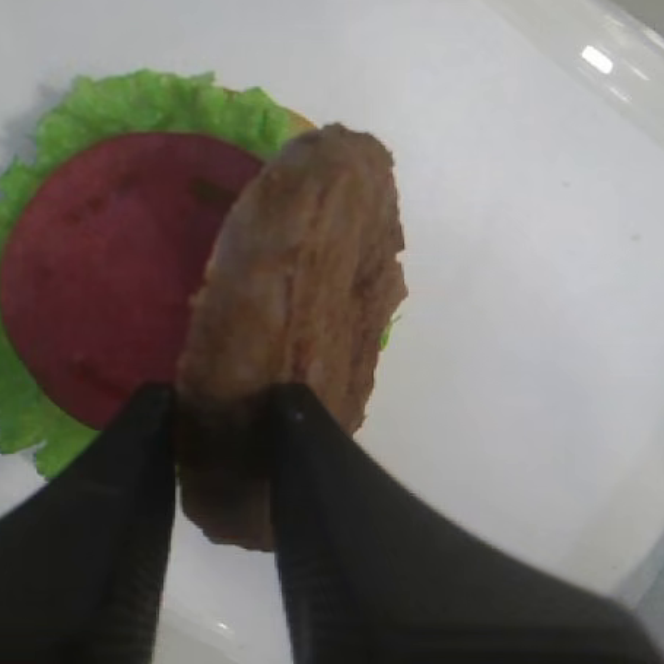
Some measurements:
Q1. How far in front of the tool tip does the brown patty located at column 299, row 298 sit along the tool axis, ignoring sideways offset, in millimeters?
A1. 8mm

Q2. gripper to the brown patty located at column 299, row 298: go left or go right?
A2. right

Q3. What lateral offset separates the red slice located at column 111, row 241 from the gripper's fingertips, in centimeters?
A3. 3.0cm left

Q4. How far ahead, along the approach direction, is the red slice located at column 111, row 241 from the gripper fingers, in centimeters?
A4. 7.5cm

